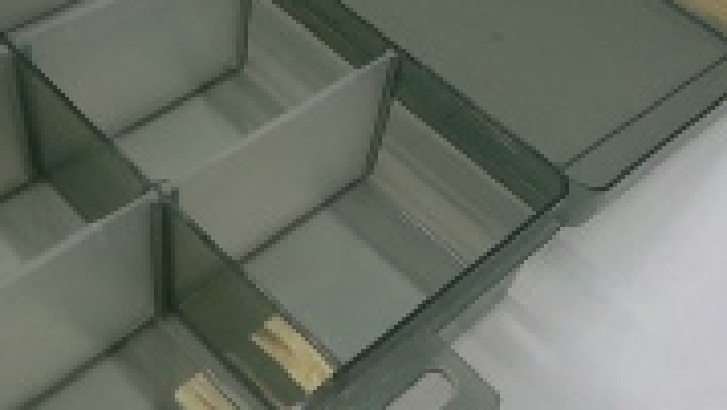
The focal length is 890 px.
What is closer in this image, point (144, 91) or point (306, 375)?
point (306, 375)

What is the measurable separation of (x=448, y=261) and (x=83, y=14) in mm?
99

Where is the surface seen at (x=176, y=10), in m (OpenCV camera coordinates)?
(-0.044, -0.045, 0.208)

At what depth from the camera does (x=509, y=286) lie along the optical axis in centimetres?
20.7

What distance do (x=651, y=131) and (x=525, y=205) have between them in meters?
0.08

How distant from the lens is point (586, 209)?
0.745ft

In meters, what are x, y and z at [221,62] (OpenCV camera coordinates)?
(-0.037, -0.037, 0.233)

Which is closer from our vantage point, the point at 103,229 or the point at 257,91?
the point at 103,229

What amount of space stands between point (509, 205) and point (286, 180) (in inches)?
1.93

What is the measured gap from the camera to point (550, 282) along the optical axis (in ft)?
0.70

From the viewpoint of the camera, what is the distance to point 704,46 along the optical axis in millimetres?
277

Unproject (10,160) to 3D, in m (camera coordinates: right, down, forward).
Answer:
(-0.080, -0.010, 0.196)

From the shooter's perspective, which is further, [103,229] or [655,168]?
[655,168]

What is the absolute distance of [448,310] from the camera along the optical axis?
0.16m

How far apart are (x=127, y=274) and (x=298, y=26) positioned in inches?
3.38

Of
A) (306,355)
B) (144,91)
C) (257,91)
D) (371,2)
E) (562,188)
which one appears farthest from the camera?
(371,2)

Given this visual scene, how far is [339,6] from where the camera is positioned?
7.93 inches

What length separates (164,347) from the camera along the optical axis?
0.18 m

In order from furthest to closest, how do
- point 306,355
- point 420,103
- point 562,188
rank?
1. point 420,103
2. point 562,188
3. point 306,355

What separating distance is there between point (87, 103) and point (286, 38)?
0.178 feet

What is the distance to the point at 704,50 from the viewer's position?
27.6 centimetres

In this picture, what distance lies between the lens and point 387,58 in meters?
0.19

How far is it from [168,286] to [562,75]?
138 mm
